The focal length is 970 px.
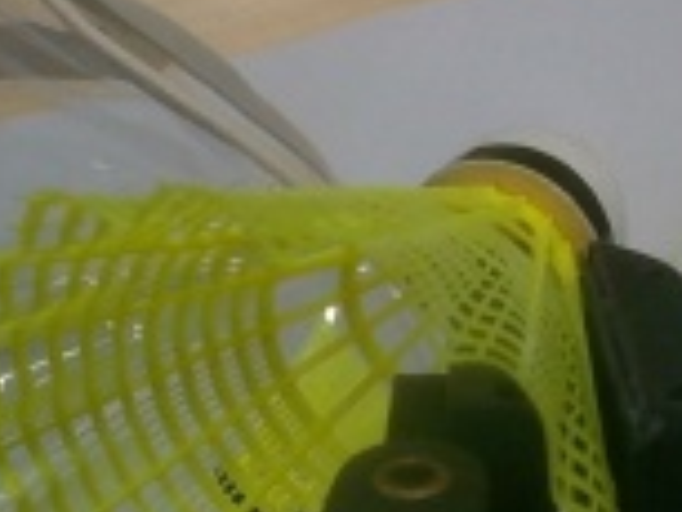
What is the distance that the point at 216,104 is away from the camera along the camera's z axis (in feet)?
0.963

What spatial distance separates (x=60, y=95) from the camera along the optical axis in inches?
16.79

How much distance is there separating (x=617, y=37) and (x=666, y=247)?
117 mm

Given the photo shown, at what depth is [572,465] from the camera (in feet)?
0.280

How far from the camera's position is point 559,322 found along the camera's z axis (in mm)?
107

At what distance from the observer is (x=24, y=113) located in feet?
1.383

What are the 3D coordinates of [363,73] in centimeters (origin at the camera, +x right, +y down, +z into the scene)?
(1.1, -8.3, 44.3)

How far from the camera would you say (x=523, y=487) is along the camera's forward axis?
3.17 inches

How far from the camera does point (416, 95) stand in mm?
438

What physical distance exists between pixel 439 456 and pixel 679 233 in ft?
1.203

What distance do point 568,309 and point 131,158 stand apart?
325 mm

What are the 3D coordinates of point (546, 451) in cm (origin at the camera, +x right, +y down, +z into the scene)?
(1.8, 1.7, 8.2)

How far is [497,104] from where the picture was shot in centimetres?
43.9

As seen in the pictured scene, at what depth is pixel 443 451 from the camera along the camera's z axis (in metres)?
0.076

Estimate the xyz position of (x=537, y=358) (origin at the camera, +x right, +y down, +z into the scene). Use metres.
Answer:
(0.020, 0.010, 0.095)
